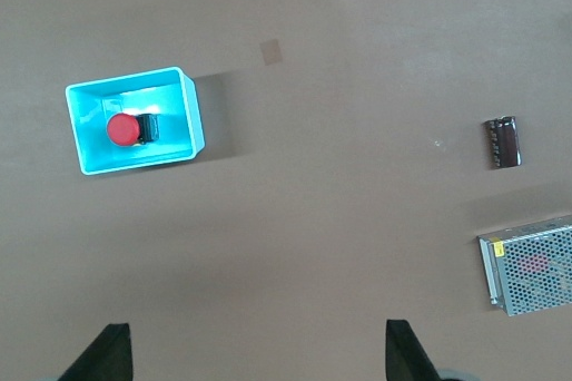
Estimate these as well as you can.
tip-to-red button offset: 0.184 metres left, 0.080 metres up and 0.349 metres forward
